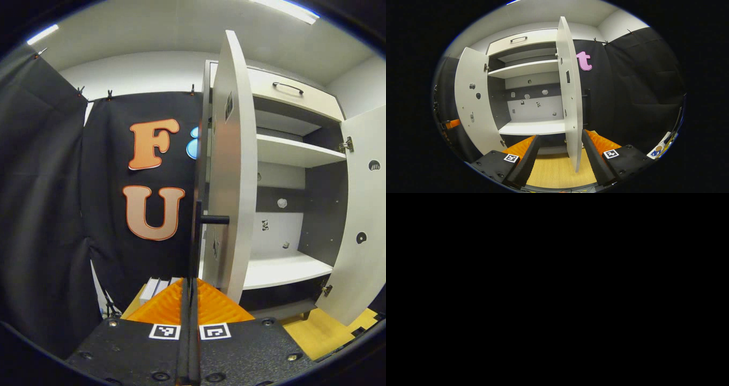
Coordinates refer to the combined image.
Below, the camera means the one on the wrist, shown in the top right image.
Q1. How far does the camera sit from the shoe cabinet at column 530, row 80? No need to be exact. Tell me briefly.
A1. Around 27 centimeters.

Q2. Work out how far pixel column 486, row 80 is from the camera's viewpoint. No need to be exact. Tell me briefly.
A2. I'd say 16 centimeters.

Q3. If I'm looking through this camera, how far away is pixel column 504, row 48? No need to be exact. Tell me briefly.
A3. I'd estimate 14 centimeters.

